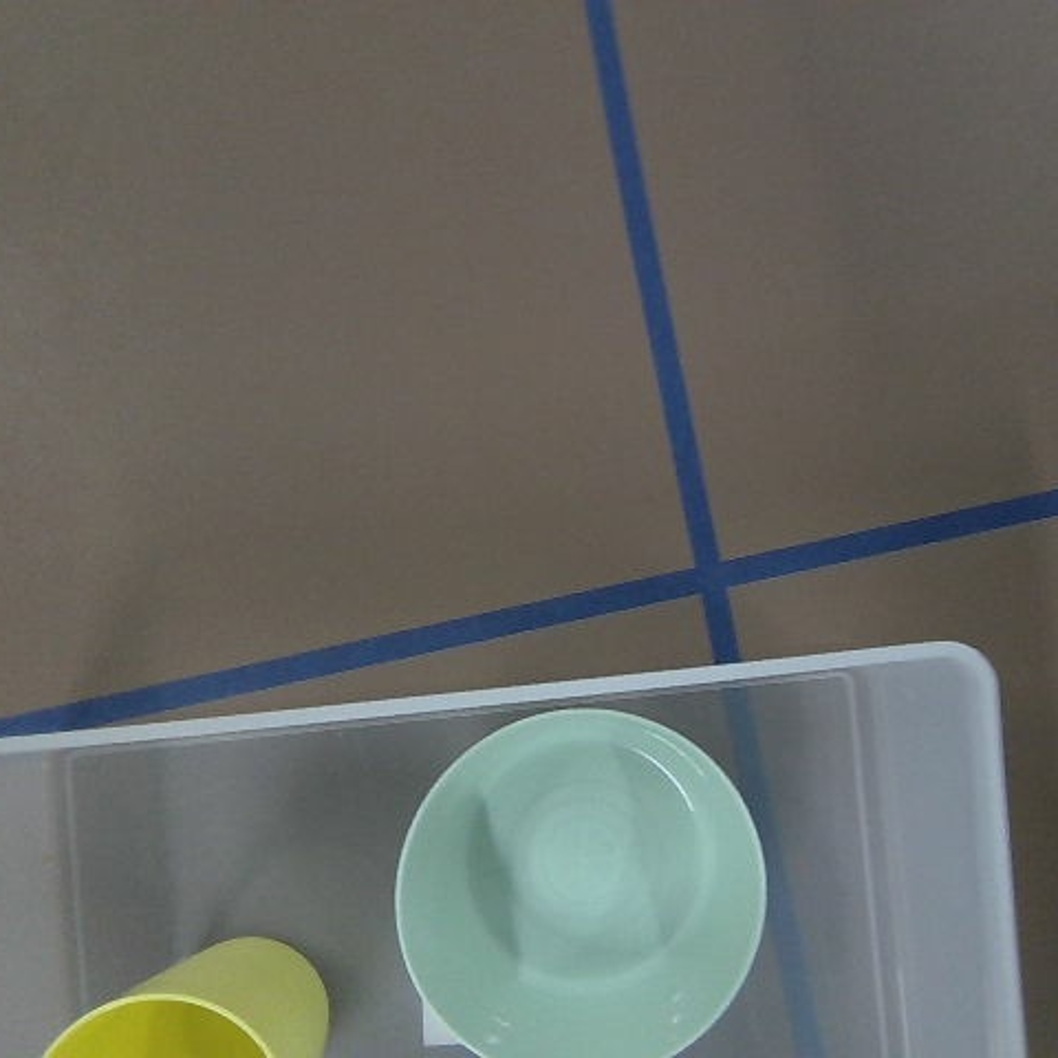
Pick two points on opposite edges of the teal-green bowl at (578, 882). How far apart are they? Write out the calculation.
Actual size: about 12.0 cm
Edge pixels: (397, 882), (765, 882)
Size in pixels = 765 - 397 = 368 px
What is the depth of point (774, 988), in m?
0.38
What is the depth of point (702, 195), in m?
0.39
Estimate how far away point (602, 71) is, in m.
0.39
